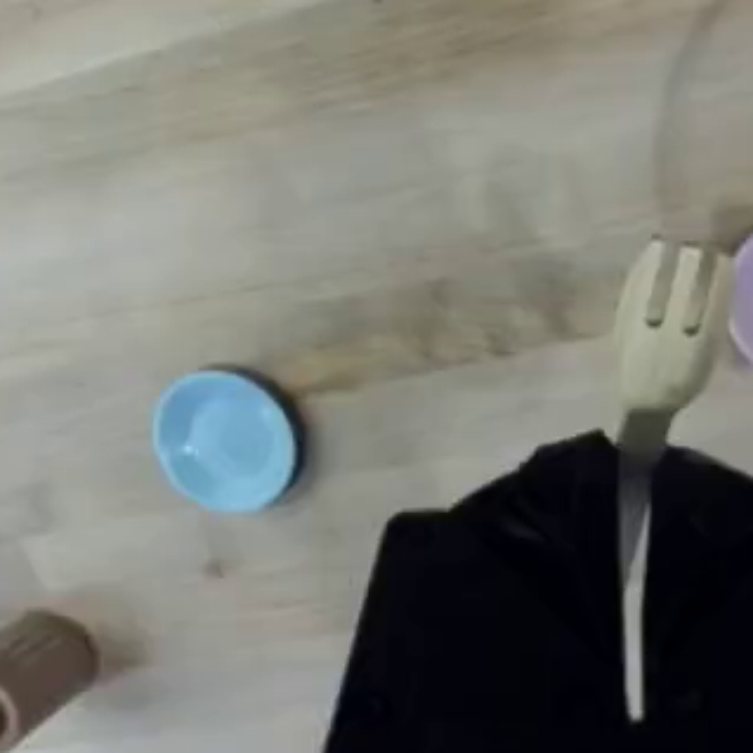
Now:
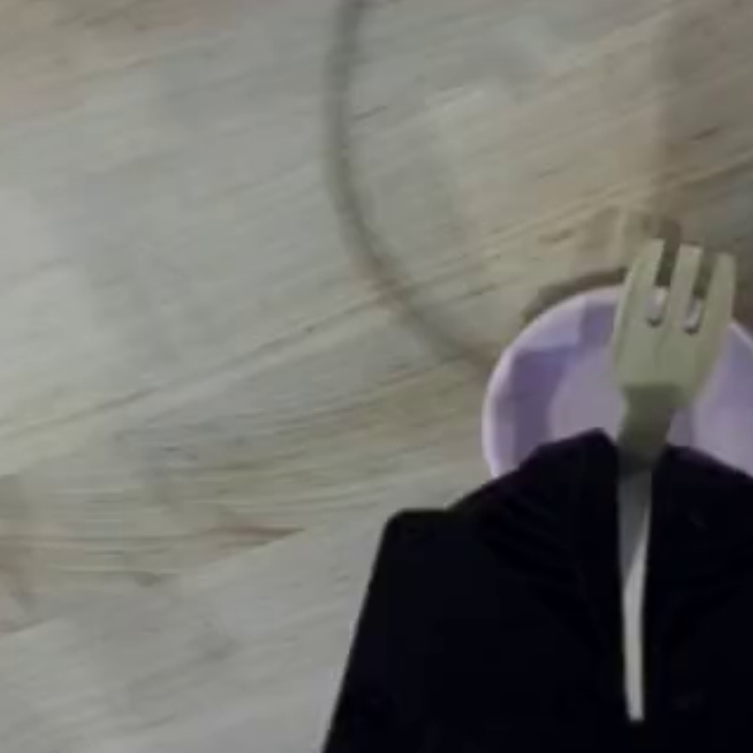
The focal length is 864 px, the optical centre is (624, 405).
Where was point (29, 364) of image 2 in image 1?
[483, 216]
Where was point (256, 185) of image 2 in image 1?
[633, 136]
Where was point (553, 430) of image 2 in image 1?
out of view
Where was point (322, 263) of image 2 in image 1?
[657, 182]
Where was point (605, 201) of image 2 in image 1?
out of view
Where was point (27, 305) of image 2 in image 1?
[492, 183]
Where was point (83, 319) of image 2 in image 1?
[520, 195]
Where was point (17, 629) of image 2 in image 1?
[422, 374]
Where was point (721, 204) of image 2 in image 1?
out of view
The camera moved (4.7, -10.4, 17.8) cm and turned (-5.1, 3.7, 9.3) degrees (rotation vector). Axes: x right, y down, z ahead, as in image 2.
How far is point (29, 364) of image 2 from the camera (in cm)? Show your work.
In image 1: (483, 216)
Lens distortion: small
Without the rotation = (483, 216) rotated by (5.1, -3.7, -9.3) degrees = (385, 162)
Parallax in x = 385 - 29 = 356 px
Pixels from centre = 385 - 624 = -239 px
Depth = (focal length · move right - pixels from centre · move ahead) / parallax = (864 · 4.7 - (-239) · 17.8) / 356 = (4060.8 - (-4254.2)) / 356 = 8315 / 356 = 23.4 cm
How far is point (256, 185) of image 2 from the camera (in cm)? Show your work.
In image 1: (633, 136)
Lens distortion: small
Without the rotation = (633, 136) rotated by (5.1, -3.7, -9.3) degrees = (525, 55)
Parallax in x = 525 - 256 = 269 px
Pixels from centre = 525 - 624 = -99 px
Depth = (focal length · move right - pixels from centre · move ahead) / parallax = (864 · 4.7 - (-99) · 17.8) / 269 = (4060.8 - (-1762.2)) / 269 = 5823 / 269 = 21.6 cm
